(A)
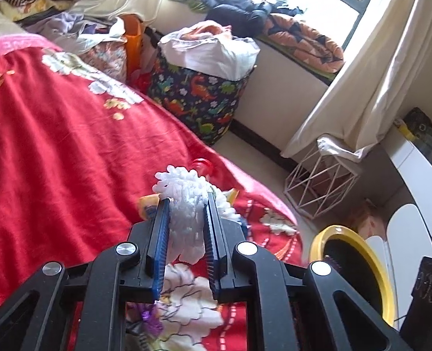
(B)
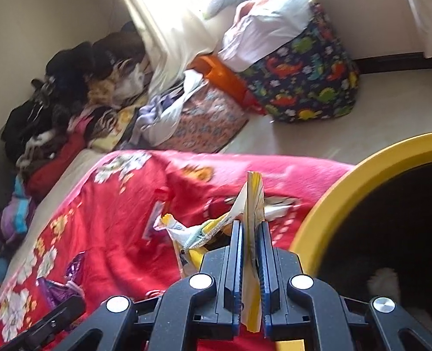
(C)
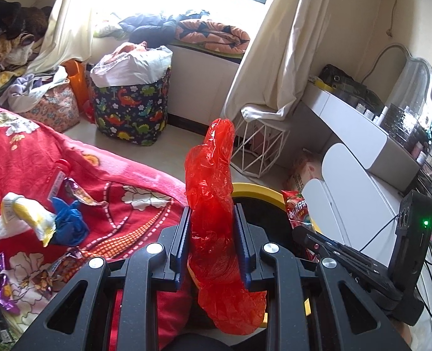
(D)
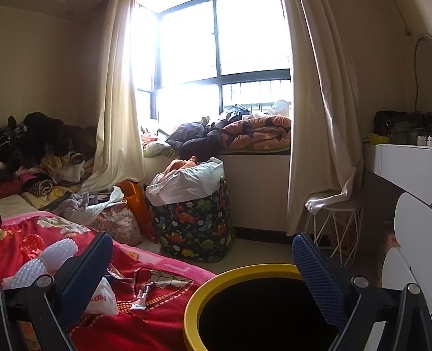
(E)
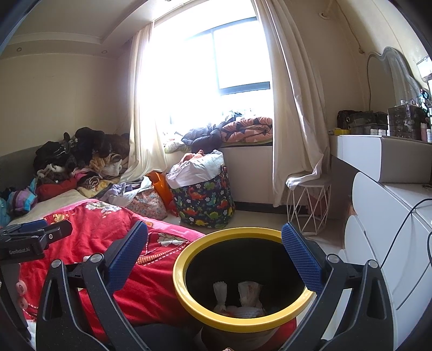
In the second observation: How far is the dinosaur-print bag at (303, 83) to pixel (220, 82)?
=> about 65.1 centimeters
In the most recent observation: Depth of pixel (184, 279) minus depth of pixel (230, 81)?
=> about -182.0 centimeters
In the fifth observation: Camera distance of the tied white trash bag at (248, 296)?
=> about 35.1 centimeters
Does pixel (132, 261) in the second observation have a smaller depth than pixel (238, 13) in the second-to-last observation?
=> yes
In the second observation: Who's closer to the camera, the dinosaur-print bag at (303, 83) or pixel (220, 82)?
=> the dinosaur-print bag at (303, 83)
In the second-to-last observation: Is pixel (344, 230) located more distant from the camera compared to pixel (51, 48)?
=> no
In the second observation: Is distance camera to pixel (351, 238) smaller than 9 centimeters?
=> no
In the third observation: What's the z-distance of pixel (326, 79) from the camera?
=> about 105.9 centimeters
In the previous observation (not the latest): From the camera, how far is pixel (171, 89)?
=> about 255.4 centimeters
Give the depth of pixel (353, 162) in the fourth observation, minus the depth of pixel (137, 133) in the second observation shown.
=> -53.8 centimeters
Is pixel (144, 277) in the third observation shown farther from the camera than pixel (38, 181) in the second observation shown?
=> no
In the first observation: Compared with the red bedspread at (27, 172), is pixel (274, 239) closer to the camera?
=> no
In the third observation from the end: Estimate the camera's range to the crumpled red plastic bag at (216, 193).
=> about 10.5 centimeters
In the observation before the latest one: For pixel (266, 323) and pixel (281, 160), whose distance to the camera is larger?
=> pixel (281, 160)
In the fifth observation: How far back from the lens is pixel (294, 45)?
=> about 86.7 centimeters
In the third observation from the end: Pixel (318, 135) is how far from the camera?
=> about 134.2 centimeters
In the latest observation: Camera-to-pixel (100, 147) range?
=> about 149.2 centimeters
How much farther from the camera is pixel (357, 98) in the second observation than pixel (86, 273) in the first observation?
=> 106.1 centimeters
